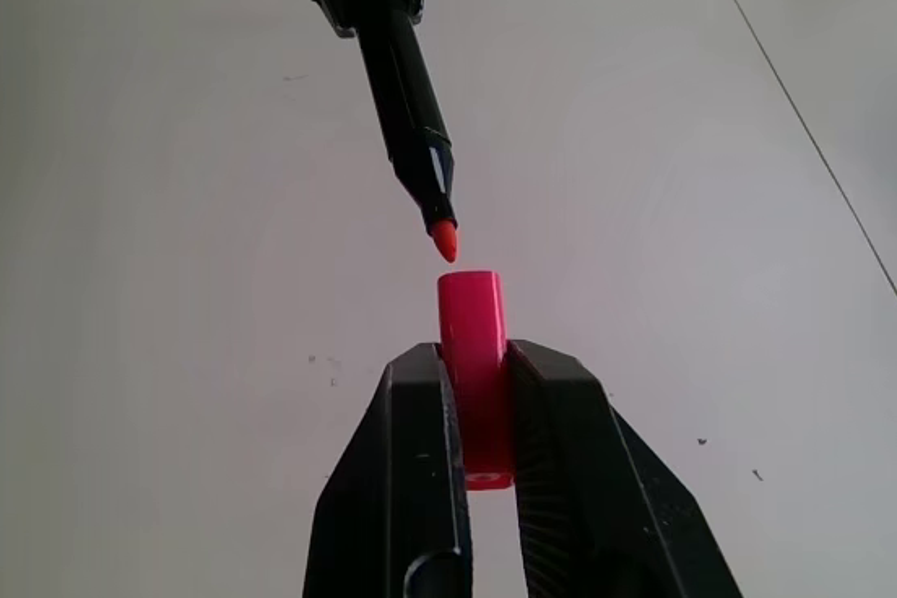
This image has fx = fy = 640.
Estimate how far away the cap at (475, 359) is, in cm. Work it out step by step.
Real span ≈ 3.3 cm
Endpoints: (468, 272), (486, 489)
Span in pixels = sqrt((486 - 468)^2 + (489 - 272)^2) = 218 px
Distance from the camera = focal length * real span / span in pixels = 640 * 3.3 / 218 = 9.7 cm
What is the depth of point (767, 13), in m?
0.358
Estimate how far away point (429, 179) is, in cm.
11.5
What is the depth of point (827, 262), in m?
0.261
